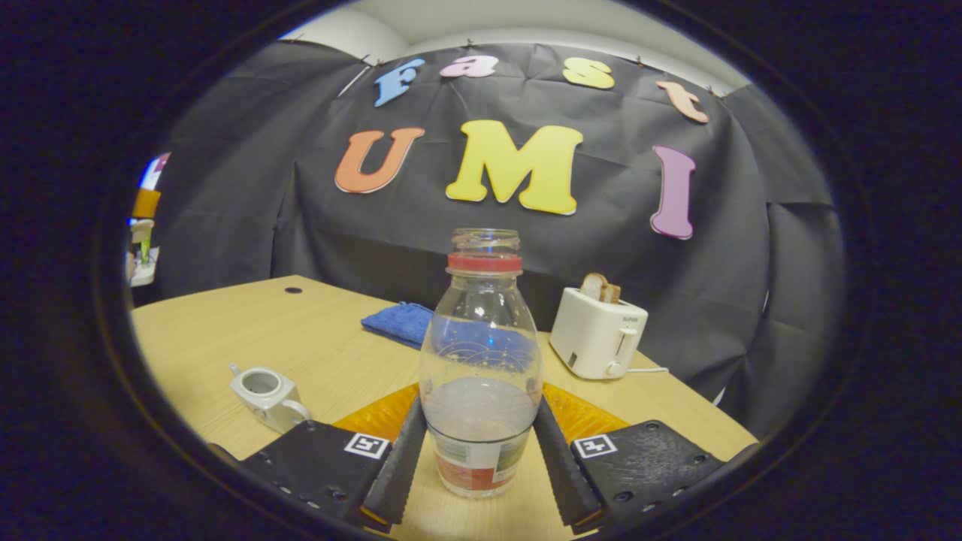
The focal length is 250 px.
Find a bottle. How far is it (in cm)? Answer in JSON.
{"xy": [479, 348], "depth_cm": 9.9}
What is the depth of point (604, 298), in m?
0.460
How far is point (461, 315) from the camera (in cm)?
10.3
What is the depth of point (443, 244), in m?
0.678
